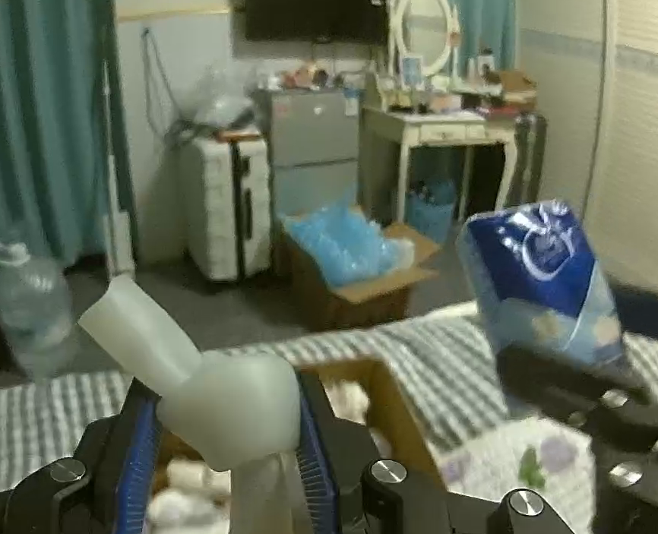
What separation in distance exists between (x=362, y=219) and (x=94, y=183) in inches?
46.61

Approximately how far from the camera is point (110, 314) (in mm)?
98

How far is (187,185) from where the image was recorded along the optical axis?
6.190 feet

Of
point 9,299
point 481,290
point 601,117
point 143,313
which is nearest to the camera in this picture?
point 143,313

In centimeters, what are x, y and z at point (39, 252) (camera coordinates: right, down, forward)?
(-130.9, -6.7, 184.4)

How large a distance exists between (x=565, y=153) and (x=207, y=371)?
279.3 cm

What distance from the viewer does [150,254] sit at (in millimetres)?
2095

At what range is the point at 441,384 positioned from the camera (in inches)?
20.55

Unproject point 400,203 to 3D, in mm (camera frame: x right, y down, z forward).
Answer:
(335, -288, 2129)

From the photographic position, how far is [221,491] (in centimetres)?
34.6

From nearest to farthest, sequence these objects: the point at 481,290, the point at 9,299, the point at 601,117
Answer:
the point at 481,290
the point at 9,299
the point at 601,117

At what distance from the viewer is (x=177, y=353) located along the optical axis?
102 millimetres

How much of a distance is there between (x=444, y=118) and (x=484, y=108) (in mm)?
308

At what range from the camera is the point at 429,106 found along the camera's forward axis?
6.866 feet

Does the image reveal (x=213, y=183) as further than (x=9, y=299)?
Yes

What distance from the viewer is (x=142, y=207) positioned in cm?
199.4

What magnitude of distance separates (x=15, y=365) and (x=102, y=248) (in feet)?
2.61

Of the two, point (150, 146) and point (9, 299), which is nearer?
point (9, 299)

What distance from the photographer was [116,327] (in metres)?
0.10

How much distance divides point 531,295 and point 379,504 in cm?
9.7

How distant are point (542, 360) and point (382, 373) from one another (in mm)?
276

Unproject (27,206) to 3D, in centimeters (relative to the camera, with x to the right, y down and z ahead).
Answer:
(-131.5, -27.2, 175.1)

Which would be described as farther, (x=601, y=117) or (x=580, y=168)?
(x=580, y=168)
